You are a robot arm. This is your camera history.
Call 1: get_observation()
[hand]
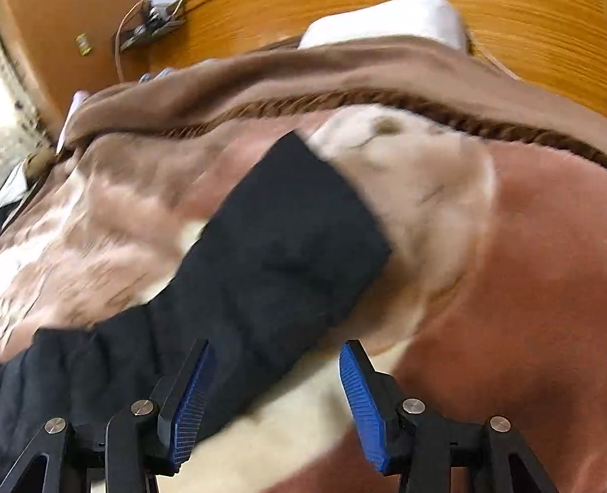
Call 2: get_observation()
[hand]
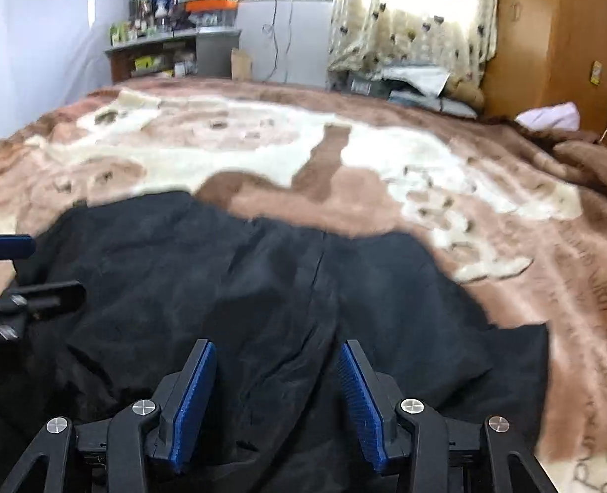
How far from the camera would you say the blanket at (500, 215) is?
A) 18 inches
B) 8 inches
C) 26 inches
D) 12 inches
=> A
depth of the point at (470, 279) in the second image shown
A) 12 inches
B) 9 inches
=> A
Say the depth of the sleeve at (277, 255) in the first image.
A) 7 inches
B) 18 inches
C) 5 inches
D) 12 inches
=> A
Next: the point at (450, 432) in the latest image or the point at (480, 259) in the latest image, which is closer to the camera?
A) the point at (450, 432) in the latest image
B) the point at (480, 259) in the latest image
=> A
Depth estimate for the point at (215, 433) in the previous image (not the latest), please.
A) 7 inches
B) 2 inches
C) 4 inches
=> A
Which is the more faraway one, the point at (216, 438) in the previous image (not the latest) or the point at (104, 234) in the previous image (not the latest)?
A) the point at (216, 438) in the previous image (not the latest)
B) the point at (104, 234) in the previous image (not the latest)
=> B
